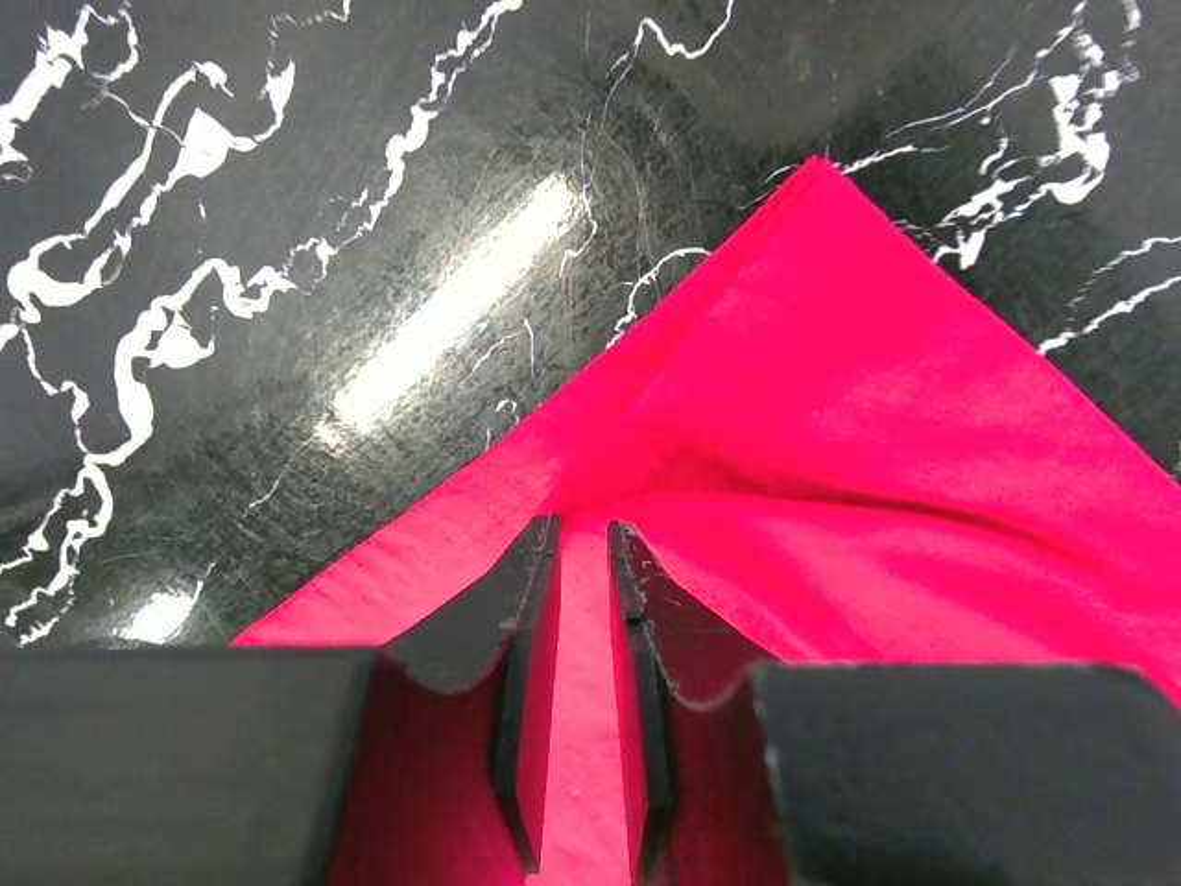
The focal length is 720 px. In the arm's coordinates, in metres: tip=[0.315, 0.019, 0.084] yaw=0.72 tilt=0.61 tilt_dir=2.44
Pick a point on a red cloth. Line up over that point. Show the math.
Red cloth: pixel (842, 453)
Spot straight below the gripper: (609, 455)
Error right in the image: about 0.067 m
Error up in the image: about 0.004 m
Image right, in the arm's axes = (cos(yaw), sin(yaw)) = (cos(0.72), sin(0.72)) = (0.752, 0.659)
Image up, in the arm's axes = (-sin(yaw), cos(yaw)) = (-0.659, 0.752)
Move = error right * image right + error up * image up = 0.067 * (0.752, 0.659) + 0.004 * (-0.659, 0.752) = (0.048, 0.047) m
Goal = tip + move = (0.315, 0.019) + (0.048, 0.047) = (0.363, 0.066) m
Length of the move = sqrt(0.048^2 + 0.047^2) = 0.067 m
Lined up before moving (within 0.02 m)? 0.067 >= 0.02, so no
